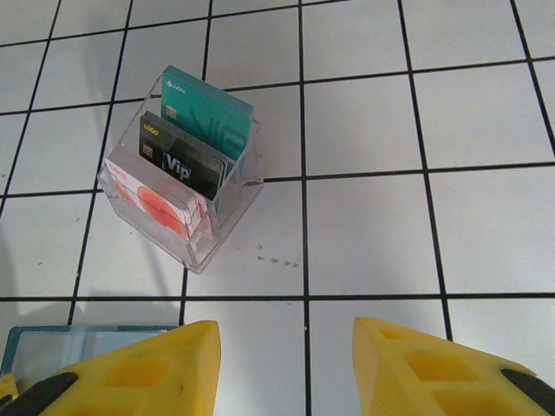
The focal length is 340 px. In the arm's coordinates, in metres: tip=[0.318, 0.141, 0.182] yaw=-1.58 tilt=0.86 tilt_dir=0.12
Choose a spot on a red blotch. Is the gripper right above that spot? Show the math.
Red blotch: pixel (153, 204)
Spot straight below the gripper: (321, 345)
Error right in the image ≈ -0.120 m
Error up in the image ≈ 0.103 m
Image right, in the arm's axes = (cos(yaw), sin(yaw)) = (cos(-1.58), sin(-1.58)) = (-0.009, -1.000)
Image up, in the arm's axes = (-sin(yaw), cos(yaw)) = (1.000, -0.009)
Move = error right * image right + error up * image up = -0.120 * (-0.009, -1.000) + 0.103 * (1.000, -0.009) = (0.104, 0.119) m
Goal = tip + move = (0.318, 0.141) + (0.104, 0.119) = (0.422, 0.260) m
Length of the move = sqrt(0.104^2 + 0.119^2) = 0.158 m
Lined up (within 0.02 m)? 0.158 >= 0.02, so no
